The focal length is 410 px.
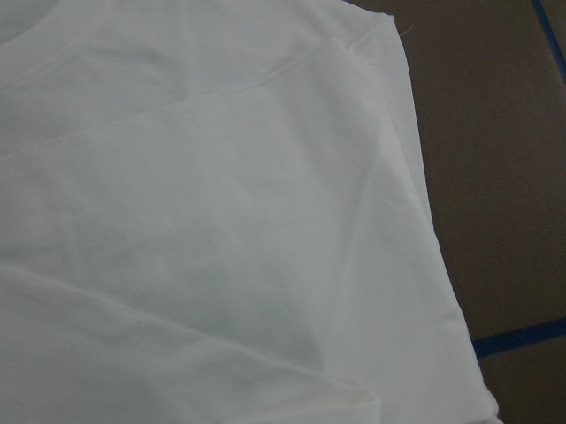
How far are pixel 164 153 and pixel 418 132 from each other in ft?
0.524

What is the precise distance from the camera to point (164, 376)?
18.0cm

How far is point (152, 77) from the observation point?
0.744 feet

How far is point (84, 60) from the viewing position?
0.219 m

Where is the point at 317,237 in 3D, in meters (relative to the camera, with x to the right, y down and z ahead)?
(0.018, 0.014, 0.219)

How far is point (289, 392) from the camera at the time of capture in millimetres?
191

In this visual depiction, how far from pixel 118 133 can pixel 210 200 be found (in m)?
0.058

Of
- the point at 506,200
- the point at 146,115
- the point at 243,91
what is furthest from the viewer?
the point at 506,200

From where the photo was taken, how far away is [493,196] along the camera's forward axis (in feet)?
0.872

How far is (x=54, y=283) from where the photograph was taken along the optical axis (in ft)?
0.594

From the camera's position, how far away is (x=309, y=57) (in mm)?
258

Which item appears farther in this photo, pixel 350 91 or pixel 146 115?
pixel 350 91

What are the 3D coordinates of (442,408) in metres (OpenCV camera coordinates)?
(0.079, 0.099, 0.203)

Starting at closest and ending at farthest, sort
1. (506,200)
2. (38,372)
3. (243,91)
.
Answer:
1. (38,372)
2. (243,91)
3. (506,200)

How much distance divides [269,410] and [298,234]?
8.6 centimetres

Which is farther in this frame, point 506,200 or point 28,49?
point 506,200

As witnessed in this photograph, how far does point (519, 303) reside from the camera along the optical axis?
246mm

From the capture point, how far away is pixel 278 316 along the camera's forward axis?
0.660ft

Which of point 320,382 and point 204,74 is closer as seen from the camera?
point 320,382

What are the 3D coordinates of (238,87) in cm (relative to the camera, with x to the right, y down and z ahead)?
(-2.7, -7.2, 23.9)

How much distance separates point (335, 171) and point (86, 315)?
146 millimetres

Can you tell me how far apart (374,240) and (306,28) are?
0.146 m

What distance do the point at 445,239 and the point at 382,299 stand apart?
62mm
